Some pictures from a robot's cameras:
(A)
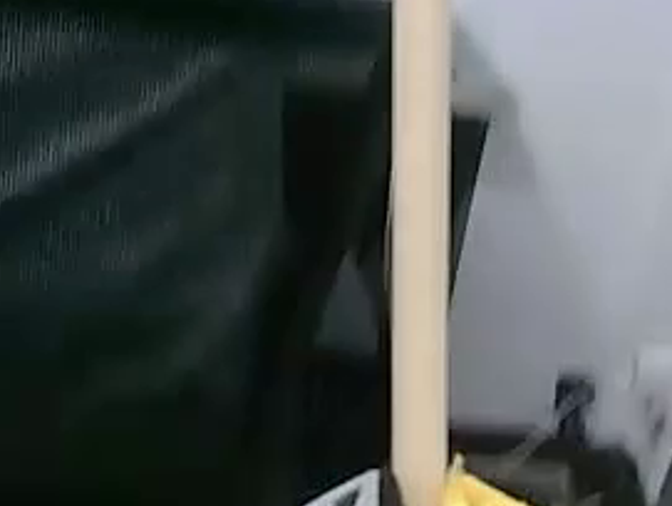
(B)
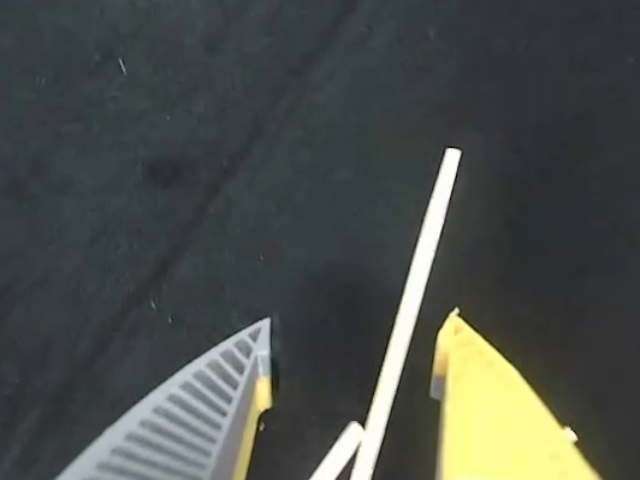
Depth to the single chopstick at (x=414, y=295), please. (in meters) approximately 0.18 metres
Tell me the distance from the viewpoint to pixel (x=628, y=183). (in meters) approximately 0.19 metres
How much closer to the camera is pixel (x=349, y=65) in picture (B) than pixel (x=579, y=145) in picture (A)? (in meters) 1.55 metres
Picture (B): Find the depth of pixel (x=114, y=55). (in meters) approximately 0.16 metres
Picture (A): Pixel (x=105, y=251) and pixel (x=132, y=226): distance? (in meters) approximately 0.02 metres
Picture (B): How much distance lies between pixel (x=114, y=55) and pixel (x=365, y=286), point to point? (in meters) approximately 0.10 metres
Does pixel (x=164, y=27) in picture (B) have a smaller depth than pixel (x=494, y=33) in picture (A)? yep
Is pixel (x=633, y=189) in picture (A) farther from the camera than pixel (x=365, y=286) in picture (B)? yep
